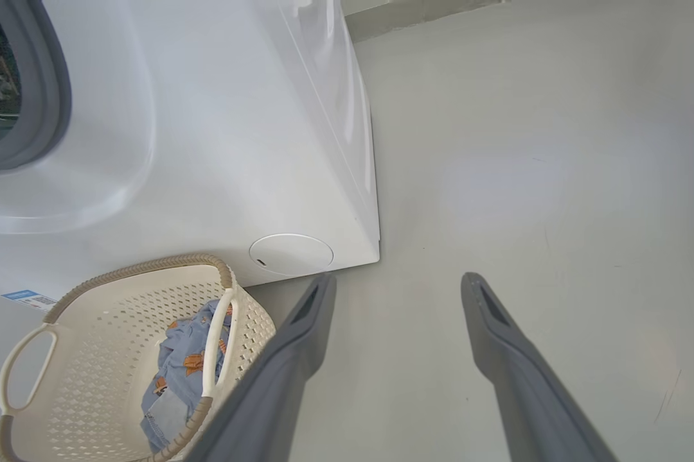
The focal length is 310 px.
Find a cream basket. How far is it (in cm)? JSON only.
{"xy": [105, 308], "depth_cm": 41.9}
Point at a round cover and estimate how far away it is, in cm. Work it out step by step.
Position in the image: (291, 255)
Edges: (251, 260), (331, 249)
Apparent size = sqrt((331 - 251)**2 + (260 - 249)**2) = 81 px
Actual size ~ 10.8 cm
Depth = focal length * actual size / apparent size = 310 * 10.8 / 81 = 41.3 cm
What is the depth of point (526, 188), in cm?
47.5
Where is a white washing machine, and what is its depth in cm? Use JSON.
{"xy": [202, 128], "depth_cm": 25.1}
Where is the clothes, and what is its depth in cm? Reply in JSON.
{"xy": [183, 359], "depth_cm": 40.9}
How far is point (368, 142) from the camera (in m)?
0.55
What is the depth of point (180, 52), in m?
0.20
